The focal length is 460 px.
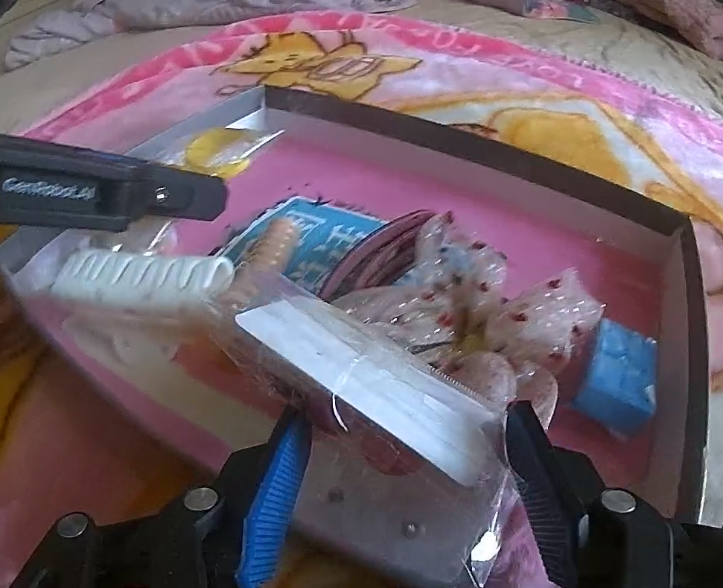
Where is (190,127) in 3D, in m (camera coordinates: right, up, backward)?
(-0.112, 0.106, -0.268)

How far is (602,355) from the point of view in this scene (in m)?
0.150

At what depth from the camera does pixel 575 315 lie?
16.6 cm

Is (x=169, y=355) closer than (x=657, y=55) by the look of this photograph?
Yes

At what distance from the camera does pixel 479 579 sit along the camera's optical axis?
93mm

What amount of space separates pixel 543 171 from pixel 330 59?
12.49 inches

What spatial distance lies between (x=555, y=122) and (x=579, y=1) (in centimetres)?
129.6

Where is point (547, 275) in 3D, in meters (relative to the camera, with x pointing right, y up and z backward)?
(0.096, 0.010, -0.222)

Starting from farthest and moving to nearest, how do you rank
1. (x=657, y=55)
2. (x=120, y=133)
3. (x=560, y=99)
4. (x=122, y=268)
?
(x=657, y=55)
(x=560, y=99)
(x=120, y=133)
(x=122, y=268)

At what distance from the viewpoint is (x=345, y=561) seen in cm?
12.6

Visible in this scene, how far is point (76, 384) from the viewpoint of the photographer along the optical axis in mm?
169

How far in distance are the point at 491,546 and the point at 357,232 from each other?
0.565ft

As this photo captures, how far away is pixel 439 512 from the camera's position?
0.106m

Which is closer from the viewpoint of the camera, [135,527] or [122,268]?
[135,527]

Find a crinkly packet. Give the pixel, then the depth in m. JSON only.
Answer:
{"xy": [382, 398], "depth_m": 0.106}

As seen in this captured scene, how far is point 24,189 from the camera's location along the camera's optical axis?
9.1cm

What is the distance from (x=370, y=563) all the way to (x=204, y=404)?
0.309 feet

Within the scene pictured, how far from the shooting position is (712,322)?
202mm
